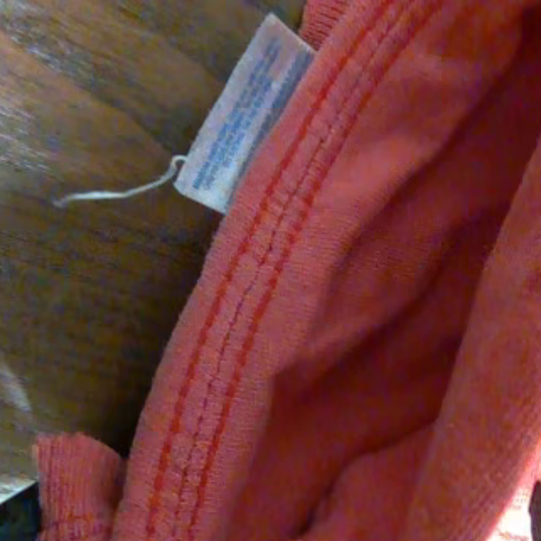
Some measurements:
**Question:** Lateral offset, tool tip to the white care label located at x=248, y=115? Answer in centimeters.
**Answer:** left 1.0 cm

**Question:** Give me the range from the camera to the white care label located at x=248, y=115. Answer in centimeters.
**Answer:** 9.8 cm

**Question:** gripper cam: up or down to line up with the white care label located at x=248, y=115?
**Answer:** up

